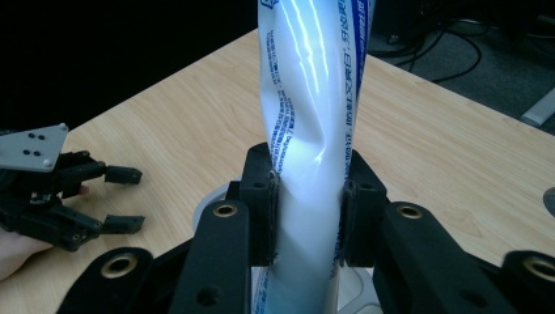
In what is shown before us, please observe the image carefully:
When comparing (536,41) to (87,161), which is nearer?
(87,161)

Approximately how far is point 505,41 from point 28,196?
1998 millimetres

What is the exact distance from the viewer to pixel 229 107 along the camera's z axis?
1.413 feet

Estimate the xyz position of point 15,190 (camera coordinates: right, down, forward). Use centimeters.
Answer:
(-23.3, 3.0, 25.2)

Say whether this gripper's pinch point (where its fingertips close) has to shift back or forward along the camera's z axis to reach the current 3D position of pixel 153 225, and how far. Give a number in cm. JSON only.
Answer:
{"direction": "forward", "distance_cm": 21.3}

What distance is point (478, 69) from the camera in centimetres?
138.1

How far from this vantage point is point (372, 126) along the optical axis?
376 mm

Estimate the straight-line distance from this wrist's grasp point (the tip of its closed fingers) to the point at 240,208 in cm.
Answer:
4.4

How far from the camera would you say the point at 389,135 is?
363 millimetres

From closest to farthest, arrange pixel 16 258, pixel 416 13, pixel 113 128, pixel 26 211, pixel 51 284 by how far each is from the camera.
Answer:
pixel 26 211
pixel 16 258
pixel 51 284
pixel 113 128
pixel 416 13

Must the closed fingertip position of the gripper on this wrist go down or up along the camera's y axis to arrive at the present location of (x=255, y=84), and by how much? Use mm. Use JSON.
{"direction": "up", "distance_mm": 123}

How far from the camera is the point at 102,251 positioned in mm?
312

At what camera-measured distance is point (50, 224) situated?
0.26 metres

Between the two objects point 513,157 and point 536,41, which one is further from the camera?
point 536,41

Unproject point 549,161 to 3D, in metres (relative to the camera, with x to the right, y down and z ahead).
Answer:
(0.303, 0.005, 0.315)

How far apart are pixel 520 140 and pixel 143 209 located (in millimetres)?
457

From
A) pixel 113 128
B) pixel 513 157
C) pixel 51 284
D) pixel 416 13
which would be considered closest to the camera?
pixel 51 284

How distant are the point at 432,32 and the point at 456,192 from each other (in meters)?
1.63

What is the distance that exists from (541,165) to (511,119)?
0.07 meters

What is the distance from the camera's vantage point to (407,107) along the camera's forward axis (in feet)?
1.27

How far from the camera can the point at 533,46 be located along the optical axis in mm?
1436

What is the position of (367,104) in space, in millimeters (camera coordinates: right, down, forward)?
(128, -75, 403)

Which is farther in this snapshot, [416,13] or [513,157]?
[416,13]

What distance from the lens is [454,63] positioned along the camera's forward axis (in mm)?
1433

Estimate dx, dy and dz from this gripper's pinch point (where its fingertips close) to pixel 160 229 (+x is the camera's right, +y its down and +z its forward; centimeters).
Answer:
(-14.1, 7.6, 20.9)

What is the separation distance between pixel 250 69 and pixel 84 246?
0.34m

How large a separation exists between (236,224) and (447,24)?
1968mm
